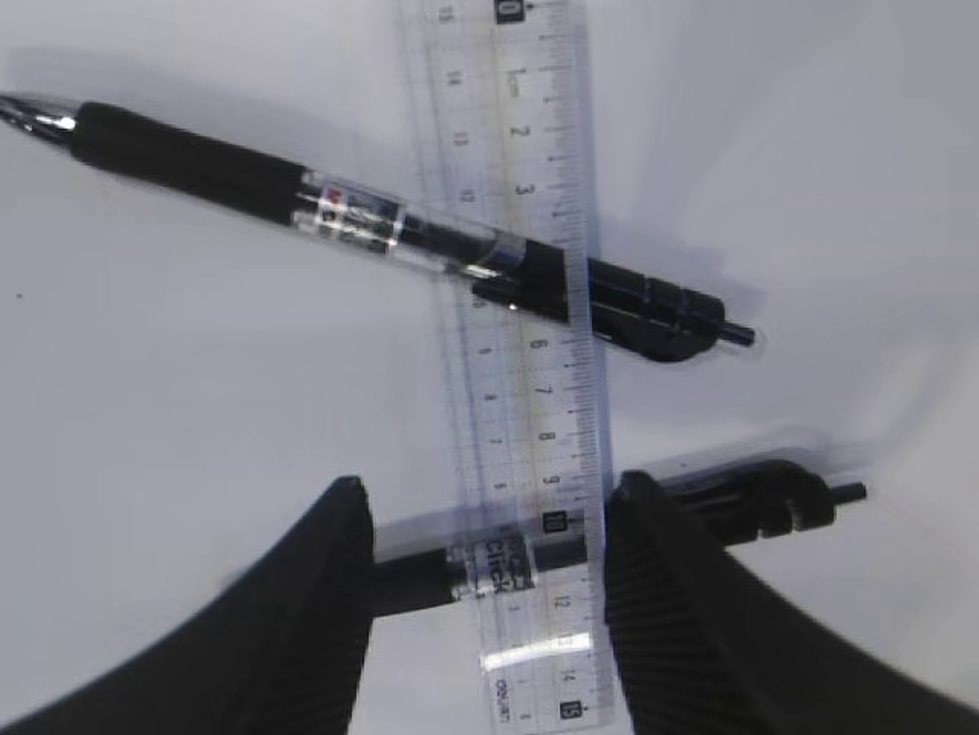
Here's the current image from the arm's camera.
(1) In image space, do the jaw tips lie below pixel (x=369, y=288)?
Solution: Yes.
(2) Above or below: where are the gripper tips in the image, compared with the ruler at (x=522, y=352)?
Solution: Below.
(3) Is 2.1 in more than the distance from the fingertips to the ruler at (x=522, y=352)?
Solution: Yes.
